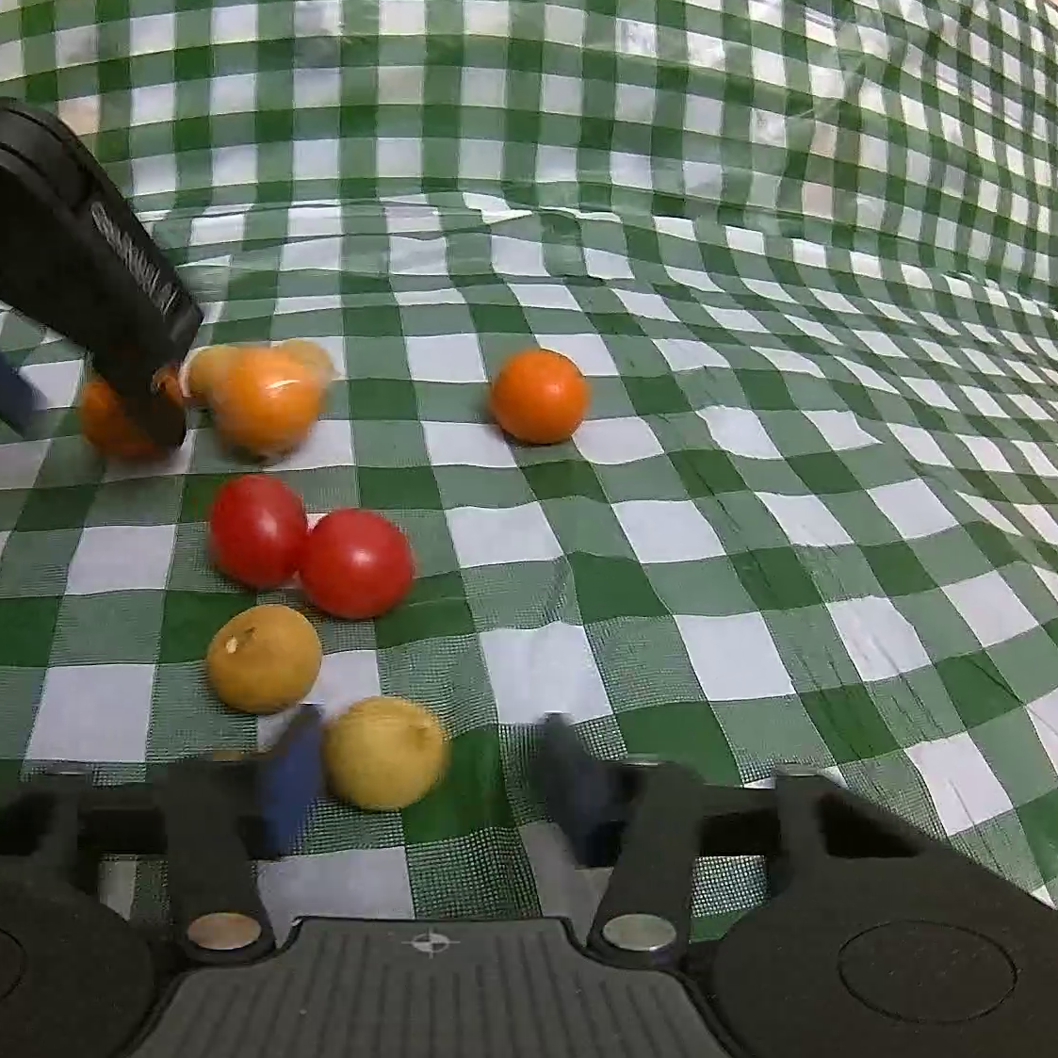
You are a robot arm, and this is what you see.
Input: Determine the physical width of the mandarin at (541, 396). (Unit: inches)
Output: Looks like 1.4 inches.
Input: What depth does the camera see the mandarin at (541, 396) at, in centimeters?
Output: I'd estimate 25.1 centimeters.
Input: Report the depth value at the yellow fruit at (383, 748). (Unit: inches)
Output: The yellow fruit at (383, 748) sits about 5.6 inches away.
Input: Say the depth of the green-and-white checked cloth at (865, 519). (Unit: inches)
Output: Looks like 9.2 inches.
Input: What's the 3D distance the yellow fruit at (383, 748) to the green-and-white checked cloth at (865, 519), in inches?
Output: Estimated: 8.0 inches.
